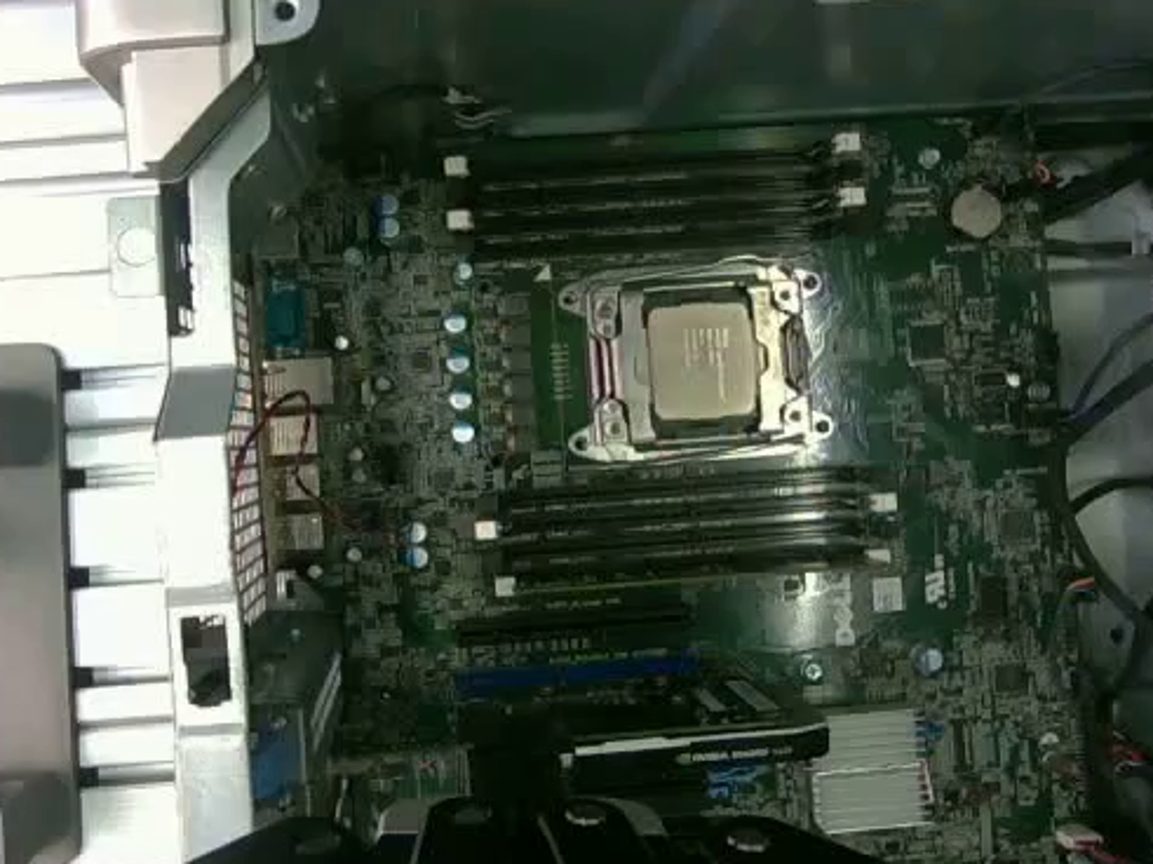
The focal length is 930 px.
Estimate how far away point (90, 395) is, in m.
0.37
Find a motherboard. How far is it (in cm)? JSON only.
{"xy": [656, 444], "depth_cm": 35.4}
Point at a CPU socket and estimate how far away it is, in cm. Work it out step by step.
Location: (698, 367)
Edge pixels: (587, 369), (808, 354)
Apparent span = sqrt((808 - 587)**2 + (369 - 354)**2) = 222 px
Actual span ~ 8.5 cm
Distance from the camera = focal length * actual span / apparent span = 930 * 8.5 / 222 = 35.6 cm
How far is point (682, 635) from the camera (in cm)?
35.5
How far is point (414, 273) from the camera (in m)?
0.36
